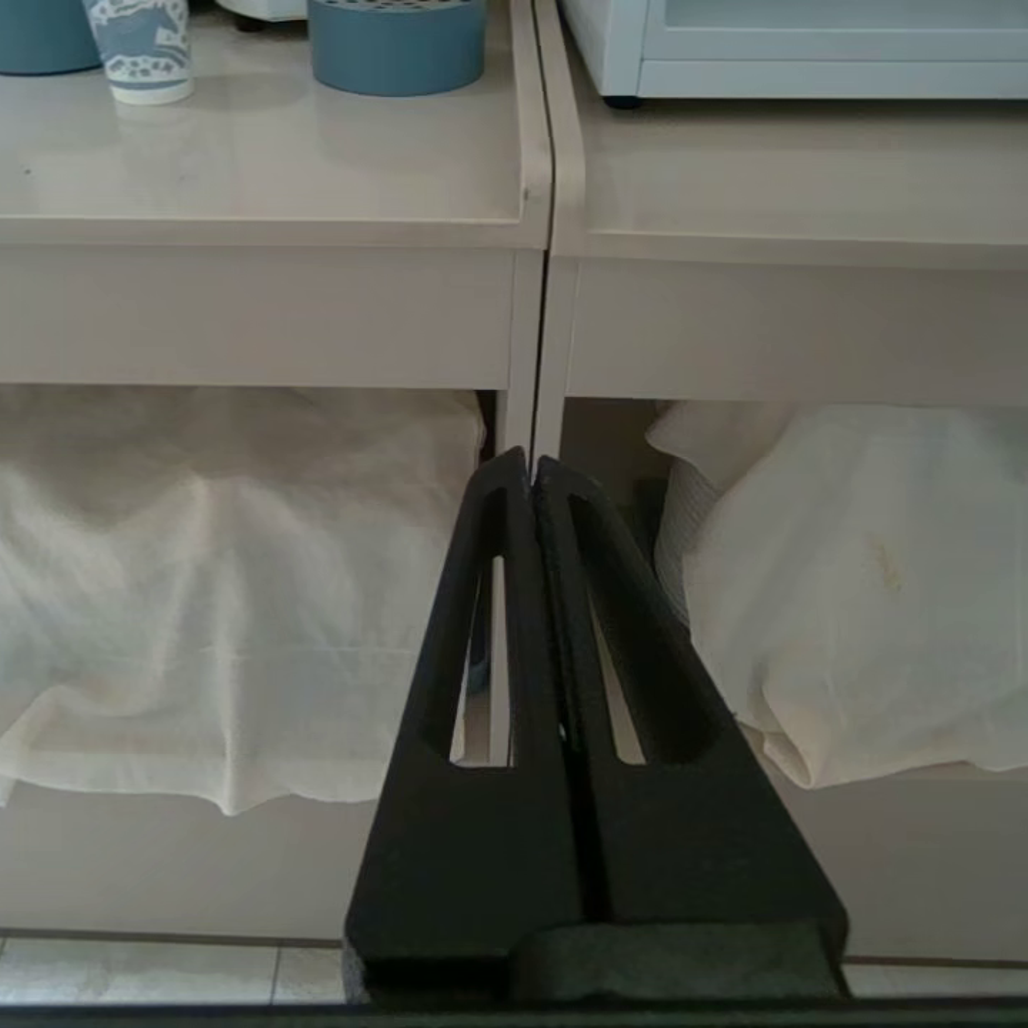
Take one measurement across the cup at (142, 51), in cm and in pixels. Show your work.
Physical span ≈ 5.4 cm
Opposite edges: (99, 54), (190, 48)
Apparent span = √((190 − 99)² + (54 − 48)²) = 91 px
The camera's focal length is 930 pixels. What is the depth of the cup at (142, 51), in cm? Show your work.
Distance = focal length × physical span / apparent span = 930 × 5.4 / 91 = 55.2 cm
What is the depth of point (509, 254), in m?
0.47
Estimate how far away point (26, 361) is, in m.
0.52
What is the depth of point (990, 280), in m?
0.47
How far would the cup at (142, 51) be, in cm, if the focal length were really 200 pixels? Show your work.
Distance = focal length × physical span / apparent span = 200 × 5.4 / 91 = 11.9 cm
